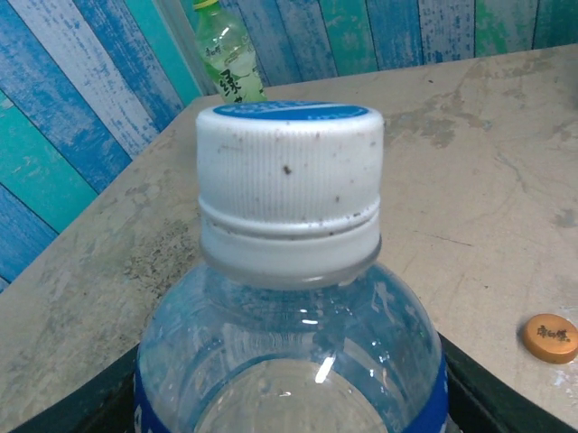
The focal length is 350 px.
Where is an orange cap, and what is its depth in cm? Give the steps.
Pixel: (548, 336)
Edge pixels: (550, 314), (550, 362)
Size in pixels = 362 - 314 = 48 px
Actual size ≈ 3.1 cm
Depth = focal length * actual size / size in pixels = 350 * 3.1 / 48 = 22.6 cm
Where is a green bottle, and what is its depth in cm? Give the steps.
Pixel: (226, 49)
Edge pixels: (202, 61), (250, 41)
Size in pixels = sqrt((250 - 202)^2 + (61 - 41)^2) = 52 px
Actual size ≈ 6.2 cm
Depth = focal length * actual size / size in pixels = 350 * 6.2 / 52 = 41.7 cm
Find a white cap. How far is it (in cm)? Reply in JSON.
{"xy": [290, 169], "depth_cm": 4.3}
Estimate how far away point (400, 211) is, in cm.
35.9
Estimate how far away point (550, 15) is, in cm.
50.9
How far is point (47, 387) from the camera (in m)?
0.342
